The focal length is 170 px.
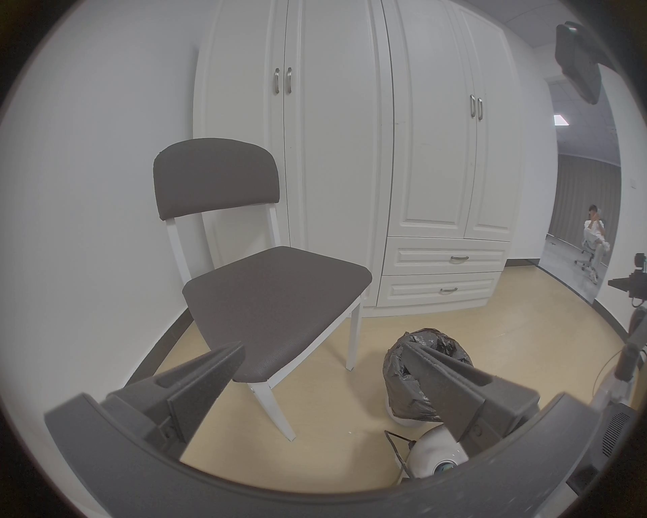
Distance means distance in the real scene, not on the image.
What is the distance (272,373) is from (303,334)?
7.6 centimetres

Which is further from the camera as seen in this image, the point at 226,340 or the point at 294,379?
the point at 294,379

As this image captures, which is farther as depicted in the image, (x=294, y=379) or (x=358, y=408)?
(x=294, y=379)

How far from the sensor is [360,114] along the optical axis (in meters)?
0.50

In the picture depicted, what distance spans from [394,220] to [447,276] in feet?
1.40

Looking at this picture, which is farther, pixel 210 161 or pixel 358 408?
pixel 358 408

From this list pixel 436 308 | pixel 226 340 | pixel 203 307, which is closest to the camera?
pixel 226 340

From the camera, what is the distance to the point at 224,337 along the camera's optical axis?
23.8cm

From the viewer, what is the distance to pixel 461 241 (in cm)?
68.5

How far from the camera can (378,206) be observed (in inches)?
25.32

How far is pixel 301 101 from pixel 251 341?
728mm

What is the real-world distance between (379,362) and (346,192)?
2.266ft

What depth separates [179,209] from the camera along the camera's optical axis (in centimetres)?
34.6

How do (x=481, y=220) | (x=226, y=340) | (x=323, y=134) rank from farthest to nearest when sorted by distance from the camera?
(x=481, y=220)
(x=323, y=134)
(x=226, y=340)

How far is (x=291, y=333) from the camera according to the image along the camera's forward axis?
256 mm

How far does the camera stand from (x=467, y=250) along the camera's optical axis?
2.303ft

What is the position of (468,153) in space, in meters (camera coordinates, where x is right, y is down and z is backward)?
(0.610, -0.447, -0.526)

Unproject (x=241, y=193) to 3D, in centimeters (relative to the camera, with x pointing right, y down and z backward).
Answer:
(-24.3, -19.8, -47.2)

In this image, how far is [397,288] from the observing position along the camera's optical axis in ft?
2.61

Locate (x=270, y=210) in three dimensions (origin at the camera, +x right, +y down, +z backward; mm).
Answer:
(-187, -174, -599)

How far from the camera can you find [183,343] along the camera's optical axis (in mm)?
667

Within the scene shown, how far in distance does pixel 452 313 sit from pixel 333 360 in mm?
750

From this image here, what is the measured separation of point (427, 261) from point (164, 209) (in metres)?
0.97
